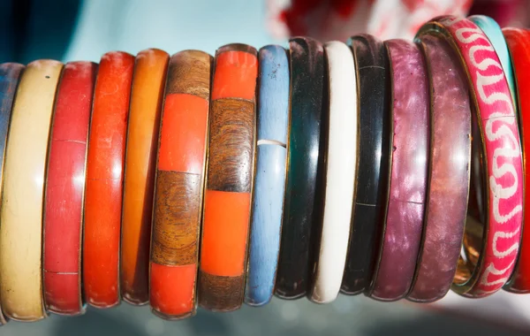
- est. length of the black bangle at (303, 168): 7 cm
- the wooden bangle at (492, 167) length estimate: 7 cm
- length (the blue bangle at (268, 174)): 7 cm
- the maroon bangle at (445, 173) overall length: 7 cm
